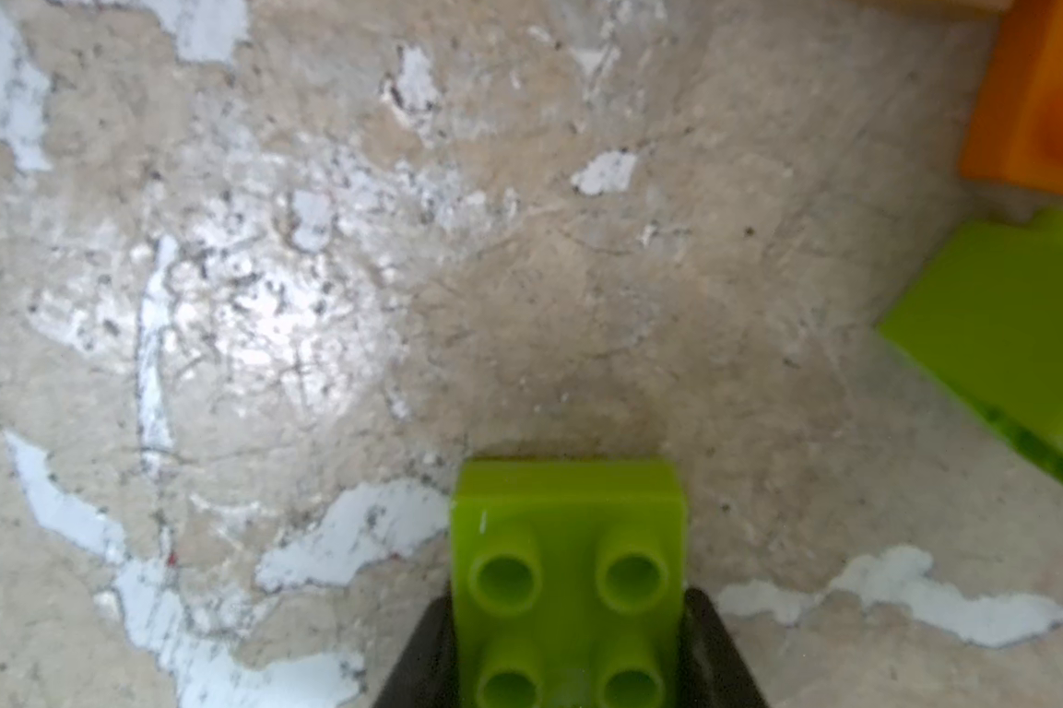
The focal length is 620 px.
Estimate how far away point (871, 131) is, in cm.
8.4
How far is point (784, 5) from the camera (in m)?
0.080
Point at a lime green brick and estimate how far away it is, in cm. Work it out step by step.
Location: (564, 533)
Endpoints: (458, 645), (677, 645)
Apparent span = 677 − 458 = 219 px
Physical span ≈ 3.0 cm
Distance from the camera = focal length × physical span ÷ apparent span = 620 × 3.0 ÷ 219 = 8.5 cm
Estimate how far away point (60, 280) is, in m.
0.082
